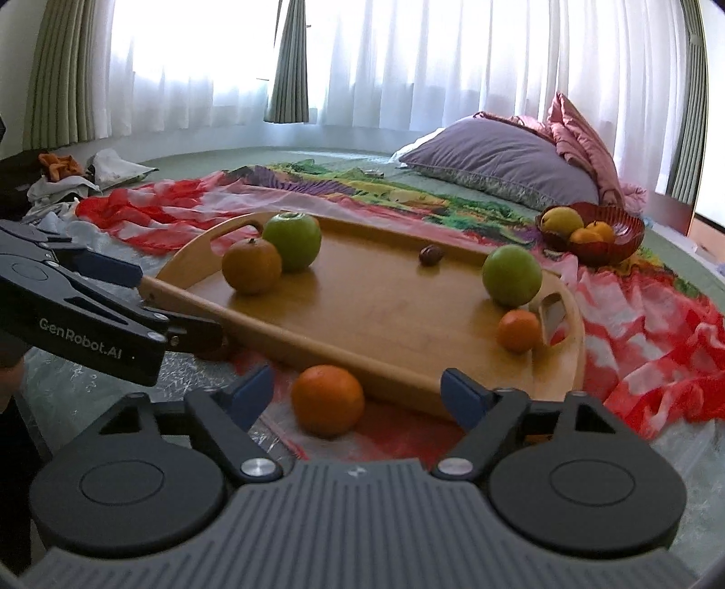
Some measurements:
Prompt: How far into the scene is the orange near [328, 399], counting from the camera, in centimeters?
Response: 16.7 cm

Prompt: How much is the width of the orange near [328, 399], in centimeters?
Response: 3.8 cm

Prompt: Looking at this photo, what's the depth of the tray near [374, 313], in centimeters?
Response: 27.3 cm

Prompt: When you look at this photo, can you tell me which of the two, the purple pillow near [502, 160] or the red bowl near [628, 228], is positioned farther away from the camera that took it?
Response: the purple pillow

